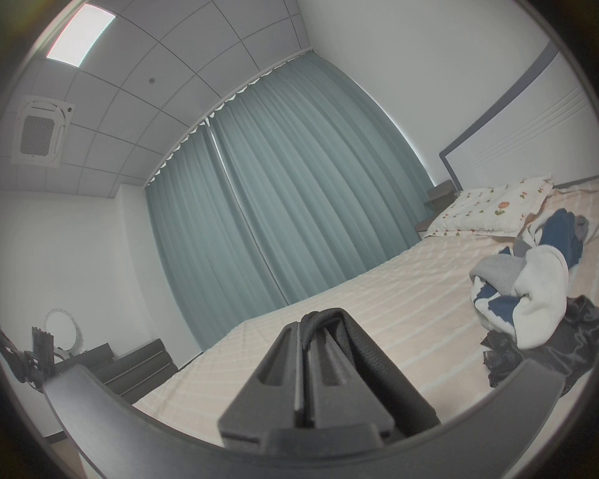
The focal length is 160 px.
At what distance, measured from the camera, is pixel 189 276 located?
1811mm

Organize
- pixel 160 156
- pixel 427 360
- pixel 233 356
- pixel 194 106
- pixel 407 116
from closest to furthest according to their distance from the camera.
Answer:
pixel 427 360
pixel 233 356
pixel 407 116
pixel 194 106
pixel 160 156

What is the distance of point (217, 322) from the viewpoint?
68.34 inches

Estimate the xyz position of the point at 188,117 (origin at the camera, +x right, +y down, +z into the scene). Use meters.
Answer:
(-1.466, -1.621, 1.551)

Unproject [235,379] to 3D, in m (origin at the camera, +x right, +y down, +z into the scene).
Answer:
(-0.227, 0.498, 0.439)

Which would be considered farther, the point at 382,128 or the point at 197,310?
the point at 197,310

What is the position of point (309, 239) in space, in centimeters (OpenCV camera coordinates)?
(9.2, -0.6, 142.7)

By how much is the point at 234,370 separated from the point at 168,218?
7.419ft

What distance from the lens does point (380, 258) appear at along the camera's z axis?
50.63 inches

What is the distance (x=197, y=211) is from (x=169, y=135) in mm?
1248

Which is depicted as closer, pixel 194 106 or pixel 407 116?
pixel 407 116

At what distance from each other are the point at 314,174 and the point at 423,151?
983mm

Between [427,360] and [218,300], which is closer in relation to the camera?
[427,360]

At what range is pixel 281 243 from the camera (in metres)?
1.49

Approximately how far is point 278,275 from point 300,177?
93.8cm

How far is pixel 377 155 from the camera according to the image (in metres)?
1.26

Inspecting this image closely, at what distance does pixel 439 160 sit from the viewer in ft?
2.96

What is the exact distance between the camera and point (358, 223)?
1321 mm

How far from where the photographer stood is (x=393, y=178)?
123.7 centimetres

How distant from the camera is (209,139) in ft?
5.51

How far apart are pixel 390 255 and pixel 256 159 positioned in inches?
61.86

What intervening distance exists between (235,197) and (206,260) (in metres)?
0.80

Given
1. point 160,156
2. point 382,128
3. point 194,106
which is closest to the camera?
point 382,128
